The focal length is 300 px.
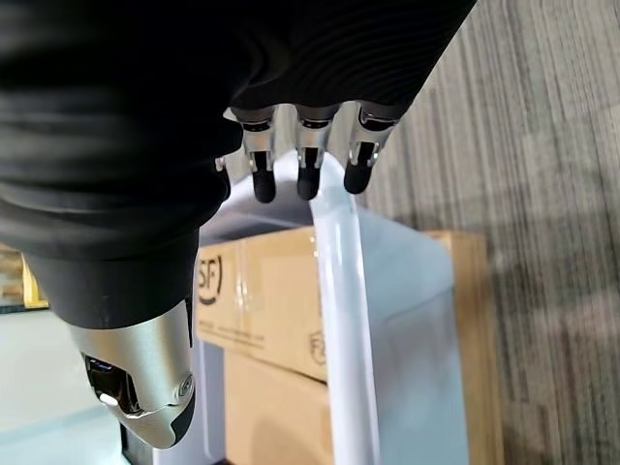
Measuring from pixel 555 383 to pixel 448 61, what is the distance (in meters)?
0.579

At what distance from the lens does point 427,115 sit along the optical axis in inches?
23.80

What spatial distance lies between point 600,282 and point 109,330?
1.940ft

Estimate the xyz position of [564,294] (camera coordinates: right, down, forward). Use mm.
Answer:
(400, 69, 455)

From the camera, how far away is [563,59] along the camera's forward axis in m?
0.461

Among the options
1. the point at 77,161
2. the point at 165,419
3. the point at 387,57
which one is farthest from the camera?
the point at 165,419

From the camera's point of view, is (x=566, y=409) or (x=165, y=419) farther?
(x=566, y=409)

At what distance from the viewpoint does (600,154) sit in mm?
432

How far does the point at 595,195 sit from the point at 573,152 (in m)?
0.070

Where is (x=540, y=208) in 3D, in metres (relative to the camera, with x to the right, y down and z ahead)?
(0.382, -0.060, 0.478)

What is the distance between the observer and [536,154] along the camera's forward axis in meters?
0.484

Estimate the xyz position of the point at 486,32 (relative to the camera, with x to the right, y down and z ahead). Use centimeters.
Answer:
(33.6, -37.7, 53.5)

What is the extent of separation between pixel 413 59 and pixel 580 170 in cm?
53.8

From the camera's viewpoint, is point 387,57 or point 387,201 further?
point 387,201

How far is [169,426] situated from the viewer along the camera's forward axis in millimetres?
128

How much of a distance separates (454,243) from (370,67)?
39.3 centimetres

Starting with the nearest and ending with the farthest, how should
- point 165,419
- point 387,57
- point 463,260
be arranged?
point 387,57, point 165,419, point 463,260

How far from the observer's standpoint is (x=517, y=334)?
1.616ft

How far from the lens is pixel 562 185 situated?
46.1 centimetres

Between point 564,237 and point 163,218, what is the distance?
0.582 meters

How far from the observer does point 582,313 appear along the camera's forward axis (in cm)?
43.9

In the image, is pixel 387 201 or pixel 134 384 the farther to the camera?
pixel 387 201

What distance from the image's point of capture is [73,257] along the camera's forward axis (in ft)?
0.210
